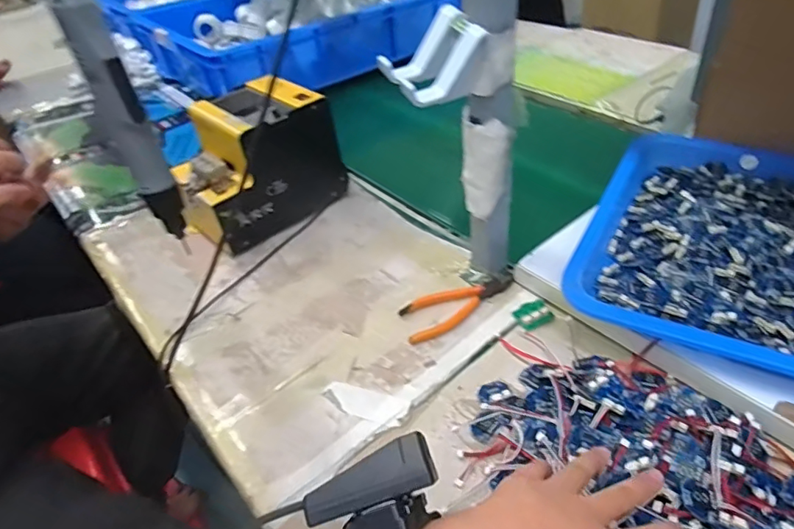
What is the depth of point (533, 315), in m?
0.526
